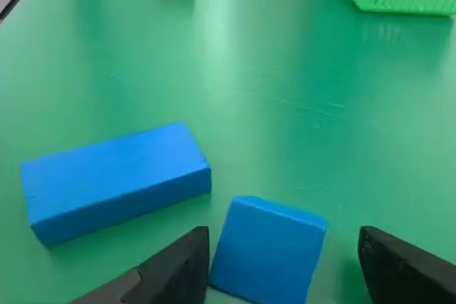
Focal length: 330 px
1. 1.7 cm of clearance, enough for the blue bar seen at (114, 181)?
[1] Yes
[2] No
2
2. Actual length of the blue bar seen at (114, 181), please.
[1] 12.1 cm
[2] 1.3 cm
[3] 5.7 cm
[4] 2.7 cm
3
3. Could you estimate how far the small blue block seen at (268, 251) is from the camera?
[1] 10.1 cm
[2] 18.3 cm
1
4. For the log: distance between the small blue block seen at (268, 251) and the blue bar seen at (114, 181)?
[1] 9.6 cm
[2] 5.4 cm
2
